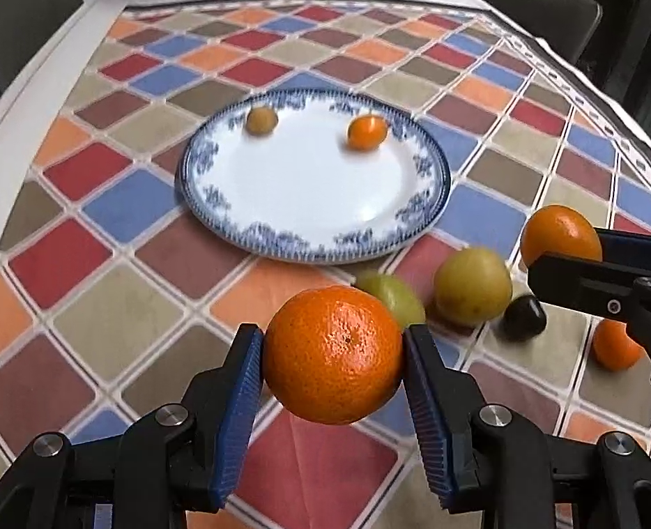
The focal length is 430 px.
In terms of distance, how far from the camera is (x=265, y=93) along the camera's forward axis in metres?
0.394

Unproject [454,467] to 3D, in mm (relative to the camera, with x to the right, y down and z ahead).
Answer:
(23, 38, 71)

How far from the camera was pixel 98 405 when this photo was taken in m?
0.209

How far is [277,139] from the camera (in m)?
0.365

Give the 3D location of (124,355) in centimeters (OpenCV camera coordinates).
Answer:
(-11.9, 5.6, 23.1)

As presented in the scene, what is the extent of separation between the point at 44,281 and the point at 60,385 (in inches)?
3.28

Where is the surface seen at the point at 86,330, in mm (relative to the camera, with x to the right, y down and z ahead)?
(-149, 44, 238)

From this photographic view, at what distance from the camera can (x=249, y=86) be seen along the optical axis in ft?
1.416

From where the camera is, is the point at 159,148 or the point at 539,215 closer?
the point at 539,215

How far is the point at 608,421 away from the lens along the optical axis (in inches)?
8.57

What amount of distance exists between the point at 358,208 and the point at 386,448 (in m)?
0.176

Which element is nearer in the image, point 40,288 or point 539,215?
point 539,215

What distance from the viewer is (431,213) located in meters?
0.304

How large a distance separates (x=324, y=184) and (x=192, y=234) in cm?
10.9

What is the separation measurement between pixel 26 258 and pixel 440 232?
31.5cm

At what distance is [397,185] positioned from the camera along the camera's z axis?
1.111 feet

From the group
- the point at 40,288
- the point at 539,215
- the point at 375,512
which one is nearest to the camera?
the point at 539,215

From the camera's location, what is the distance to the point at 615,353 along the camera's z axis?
0.228 meters

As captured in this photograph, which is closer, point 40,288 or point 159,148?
point 40,288

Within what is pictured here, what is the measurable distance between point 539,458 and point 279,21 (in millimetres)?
647

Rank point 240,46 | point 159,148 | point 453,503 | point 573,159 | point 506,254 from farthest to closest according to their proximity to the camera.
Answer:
point 240,46
point 573,159
point 159,148
point 506,254
point 453,503

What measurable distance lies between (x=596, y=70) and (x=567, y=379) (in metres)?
1.787

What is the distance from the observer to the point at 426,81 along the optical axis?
1.541 feet
